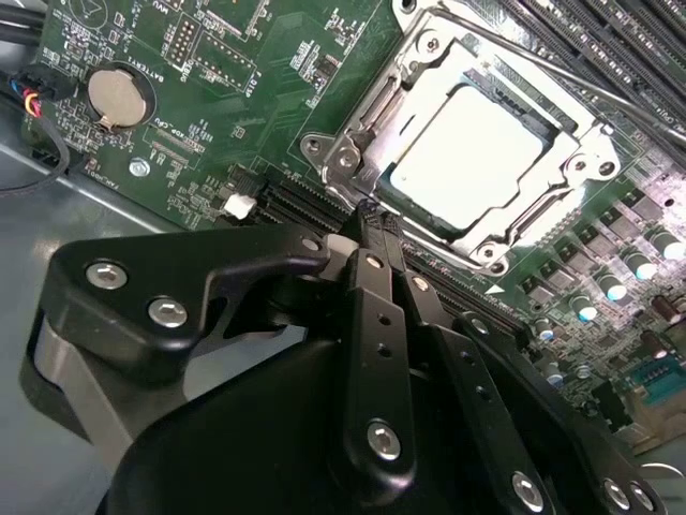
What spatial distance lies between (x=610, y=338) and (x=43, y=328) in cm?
22.5

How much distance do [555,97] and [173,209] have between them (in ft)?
0.49

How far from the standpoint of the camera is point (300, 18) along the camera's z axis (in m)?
0.14

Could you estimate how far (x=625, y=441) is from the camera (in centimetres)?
20.6

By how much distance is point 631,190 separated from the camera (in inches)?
6.32

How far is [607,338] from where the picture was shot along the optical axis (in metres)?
0.20

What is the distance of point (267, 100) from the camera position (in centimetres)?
15.0

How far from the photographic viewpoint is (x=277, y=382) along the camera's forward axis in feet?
0.24

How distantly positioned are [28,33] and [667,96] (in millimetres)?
222

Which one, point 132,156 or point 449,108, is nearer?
point 449,108

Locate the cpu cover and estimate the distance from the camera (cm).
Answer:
[370,119], 14.5 cm

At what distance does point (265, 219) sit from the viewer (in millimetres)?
171

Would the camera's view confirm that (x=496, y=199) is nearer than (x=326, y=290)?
No

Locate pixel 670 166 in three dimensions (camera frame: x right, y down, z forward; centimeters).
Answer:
(12.1, -3.3, 15.5)

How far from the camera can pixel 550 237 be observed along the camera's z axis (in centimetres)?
17.4

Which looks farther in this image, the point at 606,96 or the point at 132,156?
the point at 132,156

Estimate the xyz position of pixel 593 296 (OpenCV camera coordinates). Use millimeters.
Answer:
(113, 18, 189)

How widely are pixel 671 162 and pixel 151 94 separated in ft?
0.62
